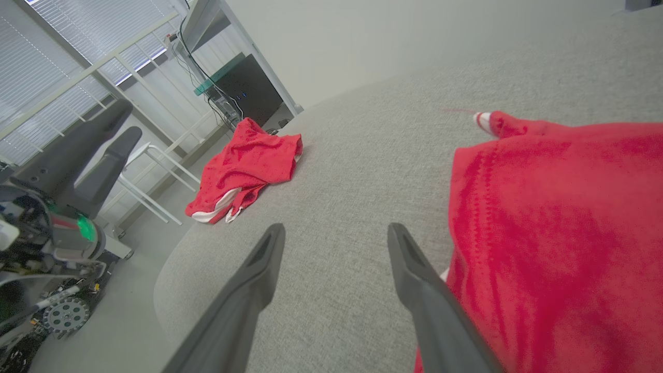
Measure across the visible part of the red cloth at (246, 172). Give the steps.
Physical span ≈ 15.6 cm
Edges: (208, 222), (276, 136)
Span in pixels = √((276 − 208)² + (222 − 136)²) = 110 px
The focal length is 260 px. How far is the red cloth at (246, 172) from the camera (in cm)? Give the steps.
Depth = focal length × physical span / span in pixels = 260 × 15.6 / 110 = 36.9 cm
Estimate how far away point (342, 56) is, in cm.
78.0
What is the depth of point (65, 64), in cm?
200.6
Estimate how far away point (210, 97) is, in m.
1.747
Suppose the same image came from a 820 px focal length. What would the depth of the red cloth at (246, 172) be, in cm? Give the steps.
Depth = focal length × physical span / span in pixels = 820 × 15.6 / 110 = 116.3 cm
